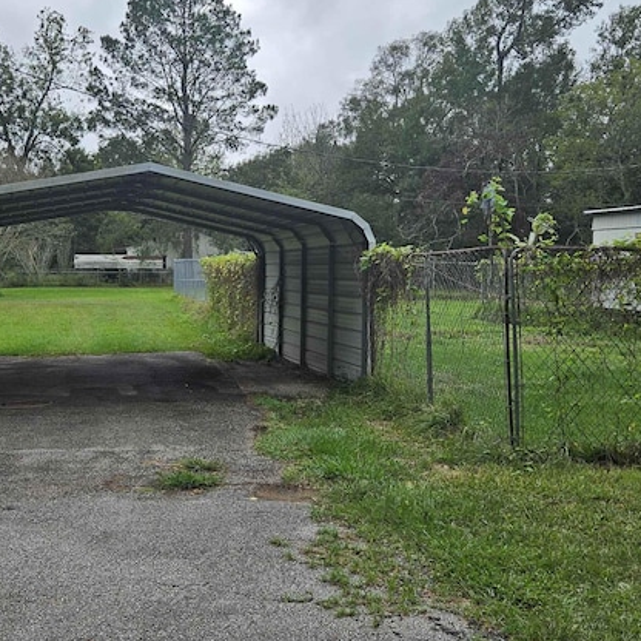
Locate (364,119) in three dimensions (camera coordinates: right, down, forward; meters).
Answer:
(2.07, -9.62, 36.48)

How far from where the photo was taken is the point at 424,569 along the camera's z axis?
358cm

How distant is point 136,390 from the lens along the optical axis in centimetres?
917

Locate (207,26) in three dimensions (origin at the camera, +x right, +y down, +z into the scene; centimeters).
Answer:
(-600, -1551, 3982)

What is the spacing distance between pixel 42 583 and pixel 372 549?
1.57 m

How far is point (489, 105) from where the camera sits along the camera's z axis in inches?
1326

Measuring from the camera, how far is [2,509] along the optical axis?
4449 mm

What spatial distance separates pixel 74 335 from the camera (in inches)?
609

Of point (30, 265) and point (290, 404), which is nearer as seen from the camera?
point (290, 404)

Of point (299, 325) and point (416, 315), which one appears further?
point (299, 325)

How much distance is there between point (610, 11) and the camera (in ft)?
120

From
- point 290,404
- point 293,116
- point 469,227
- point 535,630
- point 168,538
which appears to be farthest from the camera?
point 293,116

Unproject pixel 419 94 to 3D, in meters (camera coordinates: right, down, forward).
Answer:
(4.67, -10.67, 36.21)

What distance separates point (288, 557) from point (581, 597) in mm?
1335

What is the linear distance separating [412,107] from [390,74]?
5.14m

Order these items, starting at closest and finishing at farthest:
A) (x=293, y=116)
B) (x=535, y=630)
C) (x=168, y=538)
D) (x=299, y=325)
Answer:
(x=535, y=630) → (x=168, y=538) → (x=299, y=325) → (x=293, y=116)

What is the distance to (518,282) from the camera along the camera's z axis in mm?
5557

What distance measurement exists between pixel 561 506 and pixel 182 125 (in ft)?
126

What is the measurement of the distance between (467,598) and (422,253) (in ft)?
14.5

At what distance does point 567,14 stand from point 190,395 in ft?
110

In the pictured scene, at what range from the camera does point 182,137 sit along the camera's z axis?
40244mm

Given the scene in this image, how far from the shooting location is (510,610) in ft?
10.2

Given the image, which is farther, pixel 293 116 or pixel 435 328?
pixel 293 116
